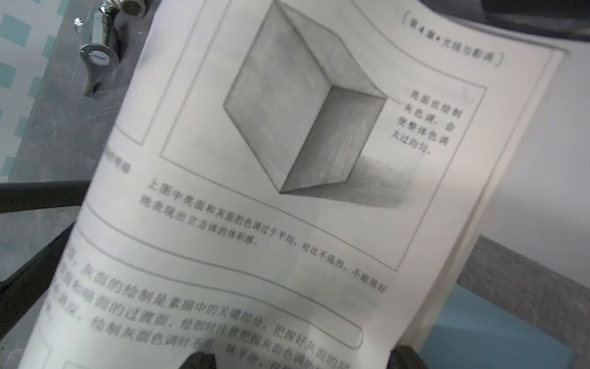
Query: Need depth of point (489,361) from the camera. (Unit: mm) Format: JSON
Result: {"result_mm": 90}
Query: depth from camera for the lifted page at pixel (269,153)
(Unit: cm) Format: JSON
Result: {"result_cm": 9.3}
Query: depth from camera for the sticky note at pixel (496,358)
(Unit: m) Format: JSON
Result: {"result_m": 0.089}
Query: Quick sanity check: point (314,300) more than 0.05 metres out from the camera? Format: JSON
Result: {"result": true}
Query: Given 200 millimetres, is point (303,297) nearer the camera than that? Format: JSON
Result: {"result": true}
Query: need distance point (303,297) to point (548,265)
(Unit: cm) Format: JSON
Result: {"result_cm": 7.1}
